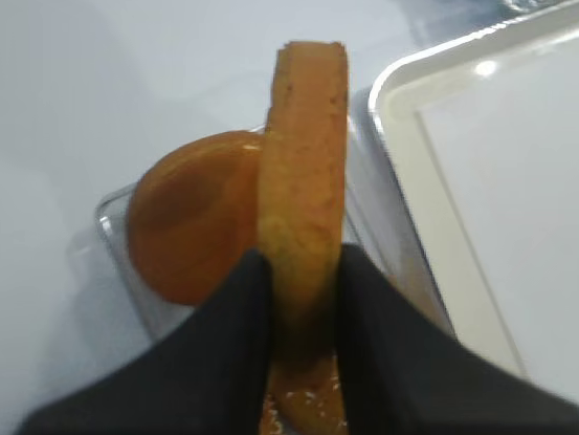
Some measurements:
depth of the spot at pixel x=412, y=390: 6.3cm
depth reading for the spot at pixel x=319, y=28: 30.5cm
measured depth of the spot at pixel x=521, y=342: 31.1cm
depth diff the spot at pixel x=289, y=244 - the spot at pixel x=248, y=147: -10.6cm
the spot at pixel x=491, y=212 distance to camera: 31.0cm
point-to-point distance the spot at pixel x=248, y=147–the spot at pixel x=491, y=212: 17.4cm
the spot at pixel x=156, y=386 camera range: 6.4cm
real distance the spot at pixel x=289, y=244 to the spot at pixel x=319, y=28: 23.6cm
